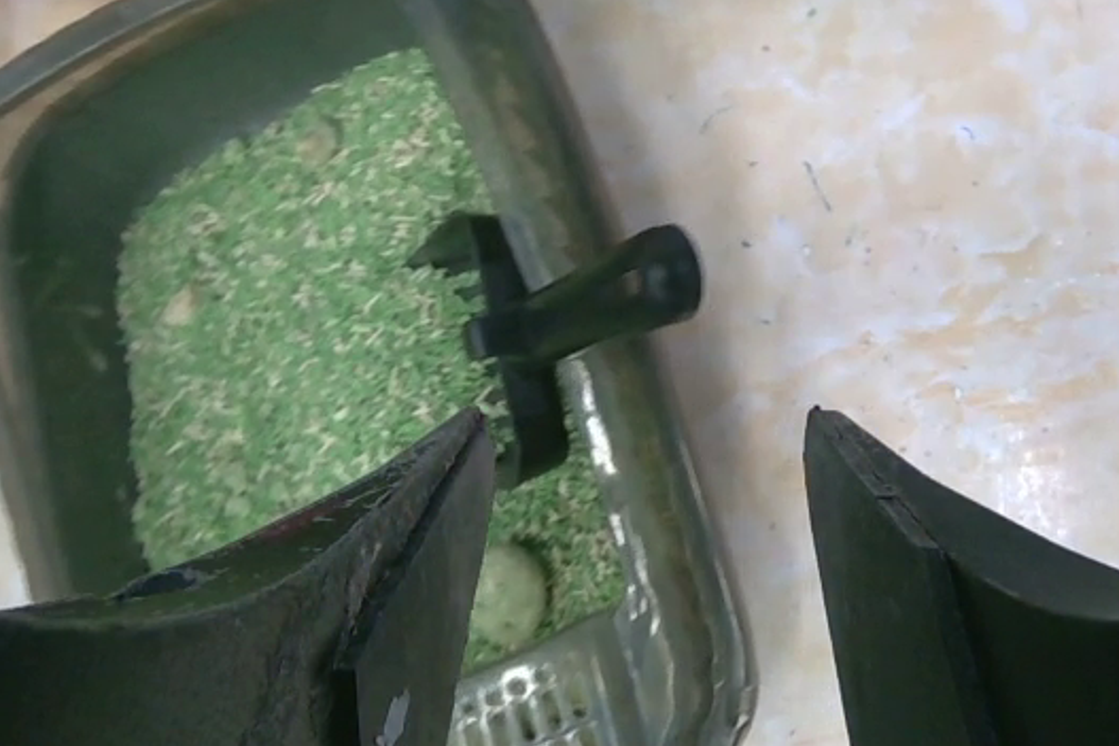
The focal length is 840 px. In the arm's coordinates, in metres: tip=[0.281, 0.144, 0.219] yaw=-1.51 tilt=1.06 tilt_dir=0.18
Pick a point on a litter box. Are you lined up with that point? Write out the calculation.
Litter box: pixel (625, 713)
Spot straight below the gripper: (760, 443)
Offset right in the image ≈ -0.036 m
Offset up in the image ≈ -0.086 m
Image right, in the arm's axes = (cos(yaw), sin(yaw)) = (cos(-1.51), sin(-1.51)) = (0.061, -0.998)
Image up, in the arm's axes = (-sin(yaw), cos(yaw)) = (0.998, 0.061)
Move = offset right · image right + offset up · image up = -0.036 · (0.061, -0.998) + (-0.086) · (0.998, 0.061) = (-0.088, 0.031) m
Goal = tip + move = (0.281, 0.144) + (-0.088, 0.031) = (0.193, 0.175) m
Distance to move = √((-0.088)² + 0.031²) = 0.093 m
Lined up (within 0.02 m)? 0.093 ≥ 0.02, so no
